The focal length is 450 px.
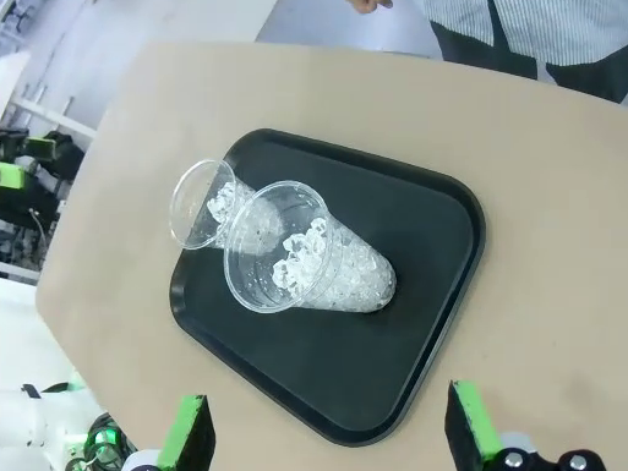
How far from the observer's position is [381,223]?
435mm

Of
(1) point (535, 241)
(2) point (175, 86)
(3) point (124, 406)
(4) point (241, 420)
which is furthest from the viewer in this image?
(2) point (175, 86)

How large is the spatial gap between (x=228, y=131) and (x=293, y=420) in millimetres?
404

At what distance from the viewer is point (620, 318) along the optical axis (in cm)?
28.3

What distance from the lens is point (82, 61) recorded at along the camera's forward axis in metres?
3.104

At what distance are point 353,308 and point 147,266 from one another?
16.76 inches

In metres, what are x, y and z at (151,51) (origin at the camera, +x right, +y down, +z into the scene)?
(-0.342, -0.399, 0.861)

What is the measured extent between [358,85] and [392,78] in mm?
45

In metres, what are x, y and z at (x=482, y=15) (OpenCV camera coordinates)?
(0.199, -0.258, 0.453)

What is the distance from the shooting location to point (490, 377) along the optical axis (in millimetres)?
333

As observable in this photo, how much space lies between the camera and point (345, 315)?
0.430m

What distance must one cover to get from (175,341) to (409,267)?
348 millimetres

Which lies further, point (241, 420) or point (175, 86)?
point (175, 86)

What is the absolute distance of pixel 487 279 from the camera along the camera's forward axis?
0.357 meters

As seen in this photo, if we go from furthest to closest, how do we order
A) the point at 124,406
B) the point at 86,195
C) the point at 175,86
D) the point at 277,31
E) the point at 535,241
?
the point at 277,31, the point at 86,195, the point at 175,86, the point at 124,406, the point at 535,241

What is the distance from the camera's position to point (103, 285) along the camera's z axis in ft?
2.457

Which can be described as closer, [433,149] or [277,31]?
[433,149]

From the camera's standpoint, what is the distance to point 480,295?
0.358 m

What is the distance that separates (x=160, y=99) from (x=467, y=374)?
698 millimetres

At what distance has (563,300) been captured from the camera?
0.314 metres

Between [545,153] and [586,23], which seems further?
[586,23]

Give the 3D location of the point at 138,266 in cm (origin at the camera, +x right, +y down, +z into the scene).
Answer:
(-28.3, 4.8, 68.4)

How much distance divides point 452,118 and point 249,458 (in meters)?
0.421
